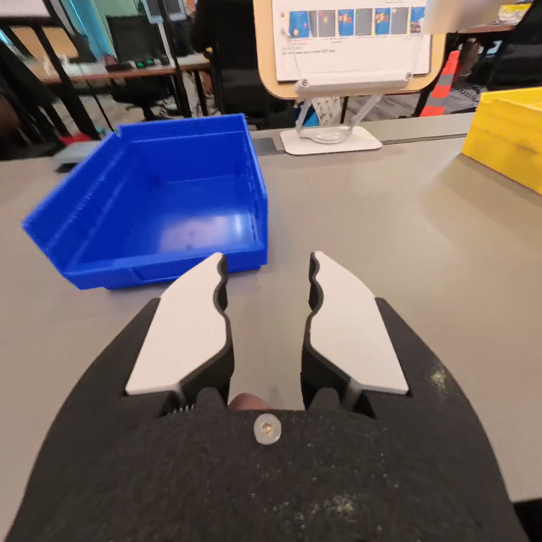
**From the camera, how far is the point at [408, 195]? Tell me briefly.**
I'd say 387 millimetres.

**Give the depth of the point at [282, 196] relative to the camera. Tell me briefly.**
401 millimetres or so.

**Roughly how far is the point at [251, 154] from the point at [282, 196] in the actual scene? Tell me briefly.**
About 121 millimetres, straight-line.

